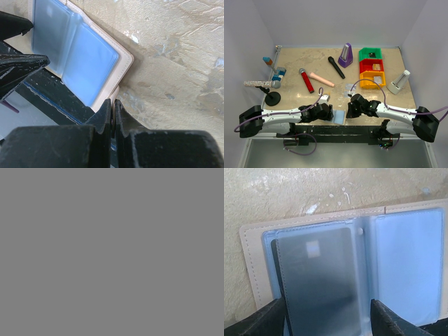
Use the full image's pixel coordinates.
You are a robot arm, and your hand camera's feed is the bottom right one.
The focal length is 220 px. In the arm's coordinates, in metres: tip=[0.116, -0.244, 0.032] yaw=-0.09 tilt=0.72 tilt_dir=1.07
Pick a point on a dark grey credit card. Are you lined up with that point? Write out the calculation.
Dark grey credit card: pixel (319, 289)
Where the gripper would land, going straight down: (322, 298)
Error right in the picture ≈ -0.002 m
Error up in the picture ≈ 0.007 m
Picture right, in the arm's axes = (cos(yaw), sin(yaw)) = (cos(-0.09), sin(-0.09)) = (0.996, -0.090)
Picture up, in the arm's axes = (-sin(yaw), cos(yaw)) = (0.090, 0.996)
Move = error right × picture right + error up × picture up = -0.002 × (0.996, -0.090) + 0.007 × (0.090, 0.996) = (-0.001, 0.007) m
Target = tip + move = (0.116, -0.244) + (-0.001, 0.007) = (0.115, -0.237) m
Length of the move = √((-0.001)² + 0.007²) = 0.007 m
Lined up (within 0.02 m)? 0.007 < 0.02, so yes
